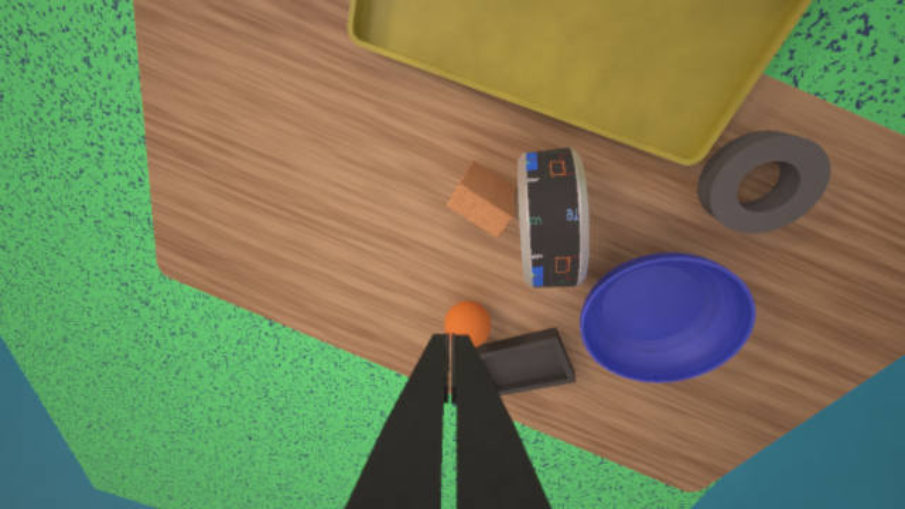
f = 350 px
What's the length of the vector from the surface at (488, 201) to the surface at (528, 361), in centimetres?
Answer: 18.5
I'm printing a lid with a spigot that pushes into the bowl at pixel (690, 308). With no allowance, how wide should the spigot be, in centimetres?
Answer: 10.9
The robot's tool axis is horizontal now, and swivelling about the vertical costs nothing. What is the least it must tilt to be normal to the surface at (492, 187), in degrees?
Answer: 0
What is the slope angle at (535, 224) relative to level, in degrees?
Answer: 20
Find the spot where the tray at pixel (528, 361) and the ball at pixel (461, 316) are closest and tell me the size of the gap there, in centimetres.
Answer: 2.0
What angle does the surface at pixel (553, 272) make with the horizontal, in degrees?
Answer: 22
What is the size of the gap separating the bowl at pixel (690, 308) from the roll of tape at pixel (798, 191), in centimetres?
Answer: 2.3
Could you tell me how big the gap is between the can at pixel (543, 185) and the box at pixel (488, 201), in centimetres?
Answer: 0.4
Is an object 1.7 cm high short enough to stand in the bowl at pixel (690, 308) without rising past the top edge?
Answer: Yep.
